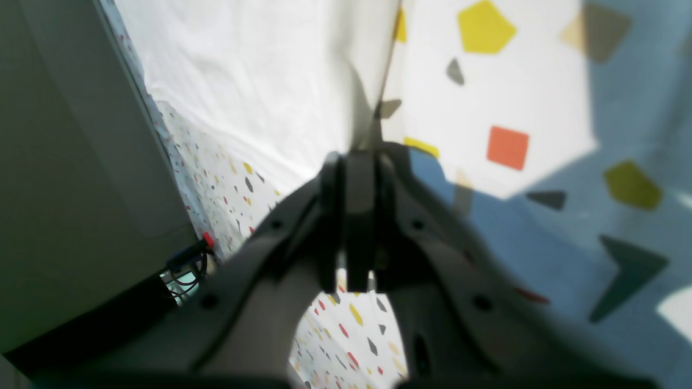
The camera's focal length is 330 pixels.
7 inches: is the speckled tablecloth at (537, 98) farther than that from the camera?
nope

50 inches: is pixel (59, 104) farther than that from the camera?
nope

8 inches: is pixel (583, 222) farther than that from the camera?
nope

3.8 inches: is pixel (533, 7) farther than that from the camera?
nope

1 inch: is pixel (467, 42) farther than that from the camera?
yep

